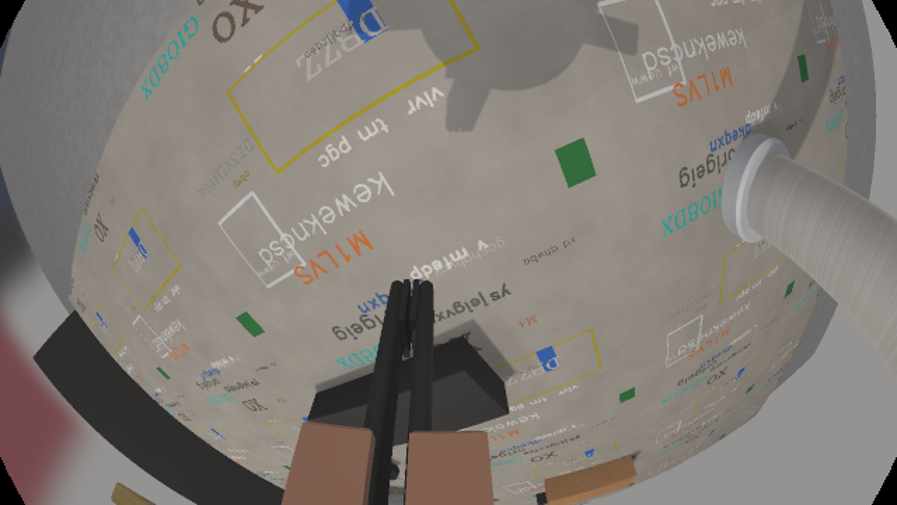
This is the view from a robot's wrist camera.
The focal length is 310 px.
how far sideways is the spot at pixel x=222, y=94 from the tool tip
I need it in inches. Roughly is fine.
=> left 5 in
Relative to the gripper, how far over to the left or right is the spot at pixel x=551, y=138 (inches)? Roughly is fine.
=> right 3 in
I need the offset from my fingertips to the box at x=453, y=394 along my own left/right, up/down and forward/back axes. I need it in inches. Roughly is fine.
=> right 1 in / down 5 in / forward 2 in
